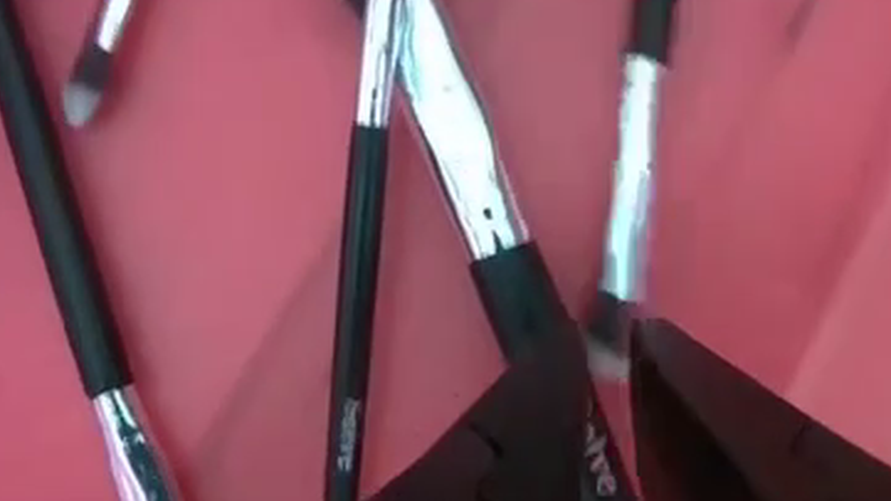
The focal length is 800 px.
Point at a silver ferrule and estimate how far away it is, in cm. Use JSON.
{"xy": [443, 99], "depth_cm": 13.9}
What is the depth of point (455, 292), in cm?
14.3
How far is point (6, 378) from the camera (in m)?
0.14
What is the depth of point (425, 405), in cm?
14.2
